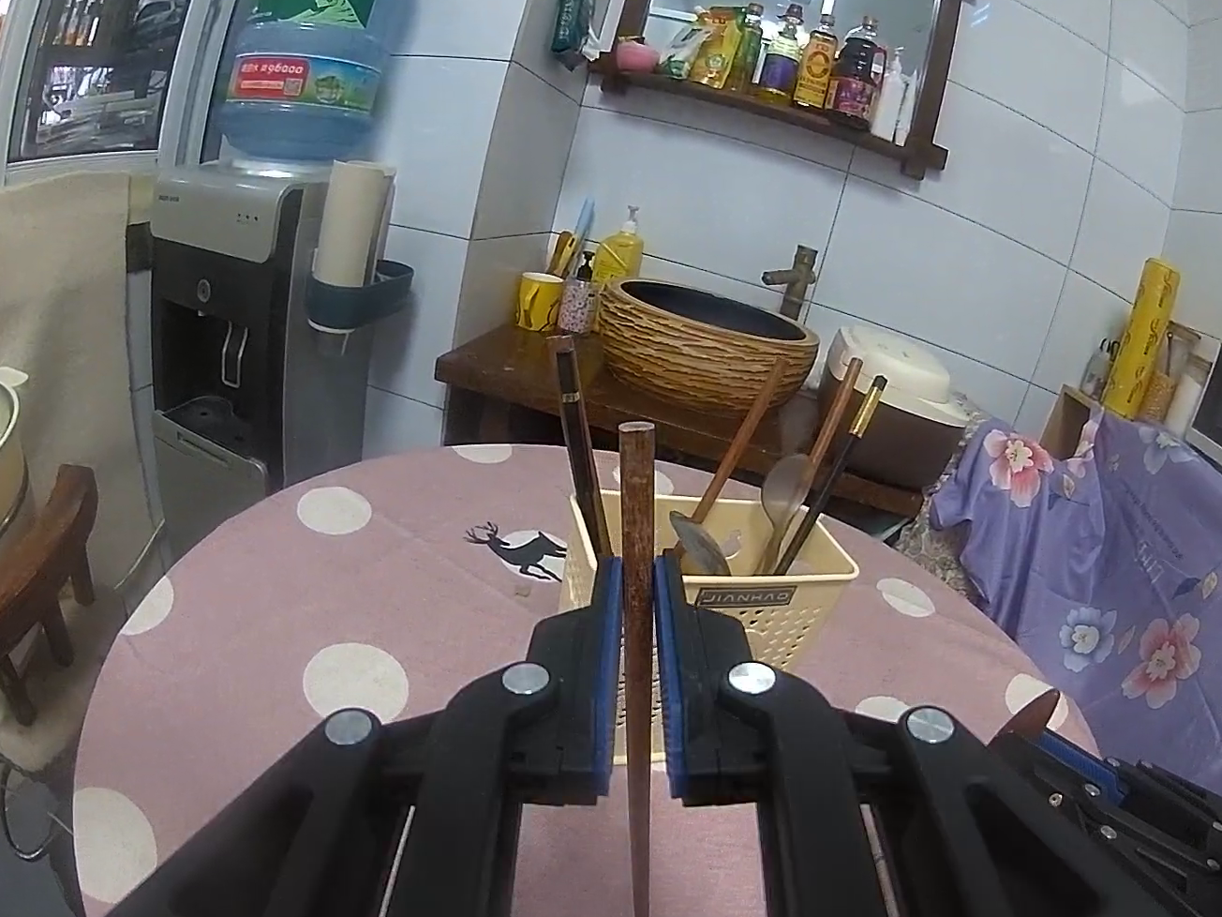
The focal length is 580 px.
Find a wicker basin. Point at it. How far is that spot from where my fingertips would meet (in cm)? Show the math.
Where the fingertips would meet: at (637, 571), depth ≈ 13.1 cm
Wicker basin: at (692, 347), depth ≈ 82.8 cm
Ahead = object depth - fingertip depth = 82.8 - 13.1 = 69.7 cm
Right of the fingertips ≈ 7.7 cm
Down from the fingertips ≈ -14.2 cm
Straight-line distance = √(ahead² + right² + down²) = √(69.7² + 7.7² + (-14.2)²) = 71.5 cm
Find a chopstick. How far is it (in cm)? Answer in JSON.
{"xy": [572, 406], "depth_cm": 26.1}
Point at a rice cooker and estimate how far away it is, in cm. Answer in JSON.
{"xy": [916, 431], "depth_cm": 74.7}
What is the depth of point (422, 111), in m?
0.792
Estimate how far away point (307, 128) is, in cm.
64.4
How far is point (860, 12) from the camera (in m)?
0.951
